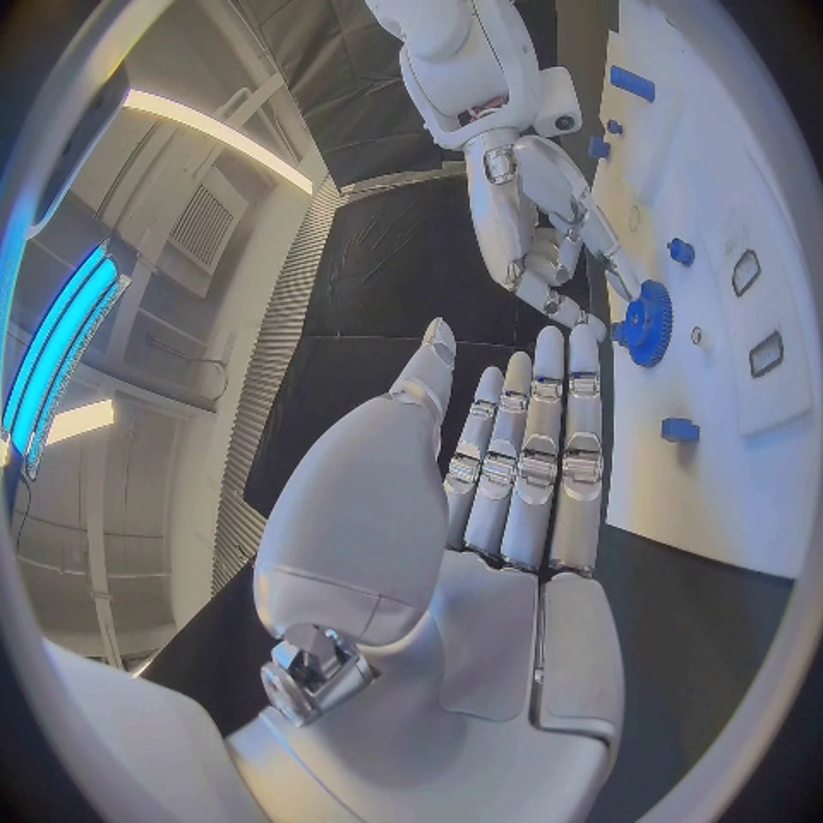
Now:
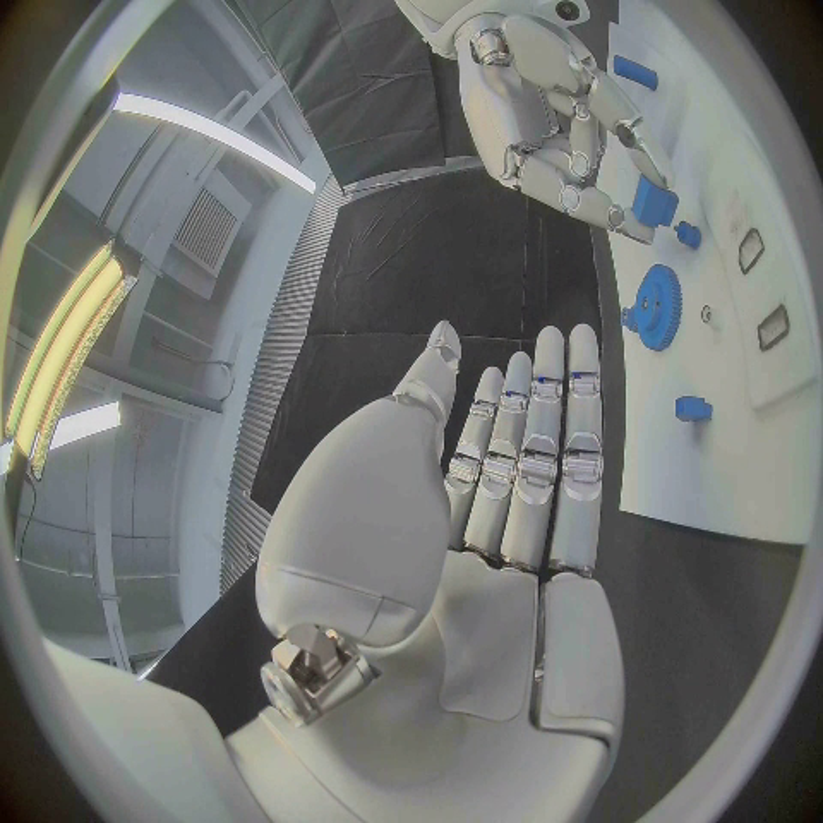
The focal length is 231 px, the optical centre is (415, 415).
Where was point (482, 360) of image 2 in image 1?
[475, 366]
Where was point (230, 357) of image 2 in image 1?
[224, 356]
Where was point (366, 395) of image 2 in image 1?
[361, 395]
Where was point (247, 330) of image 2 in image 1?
[242, 329]
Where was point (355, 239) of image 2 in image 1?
[351, 241]
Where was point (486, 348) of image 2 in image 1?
[479, 353]
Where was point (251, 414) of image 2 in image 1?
[244, 413]
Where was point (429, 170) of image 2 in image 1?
[426, 174]
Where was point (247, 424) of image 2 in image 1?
[240, 424]
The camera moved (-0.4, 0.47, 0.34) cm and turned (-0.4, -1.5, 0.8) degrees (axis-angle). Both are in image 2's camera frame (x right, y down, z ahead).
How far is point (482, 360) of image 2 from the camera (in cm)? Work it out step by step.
In image 1: (475, 366)
Lens distortion: too large to triangulate
Depth by eye ≈ 72.2 cm
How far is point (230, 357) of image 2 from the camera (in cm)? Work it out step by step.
In image 1: (224, 356)
Lens distortion: too large to triangulate
Depth by eye ≈ 142.2 cm
